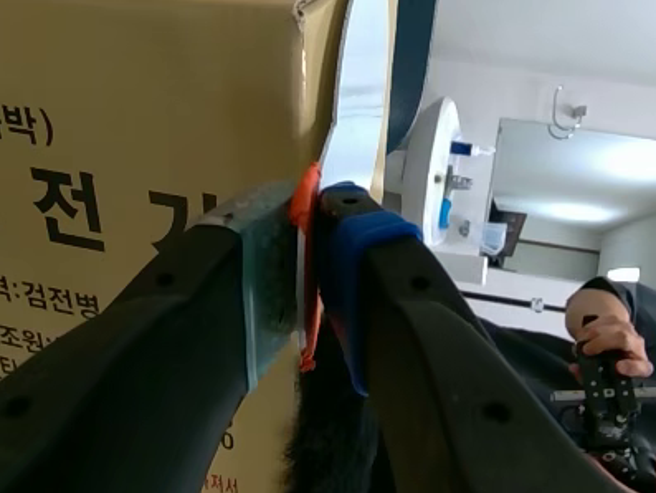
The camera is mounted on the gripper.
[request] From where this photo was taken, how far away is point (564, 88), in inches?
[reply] Roughly 98.2 inches.
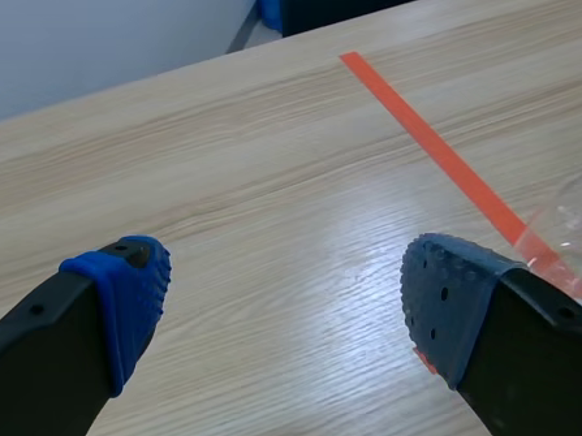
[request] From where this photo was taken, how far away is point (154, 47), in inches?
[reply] Roughly 49.5 inches.
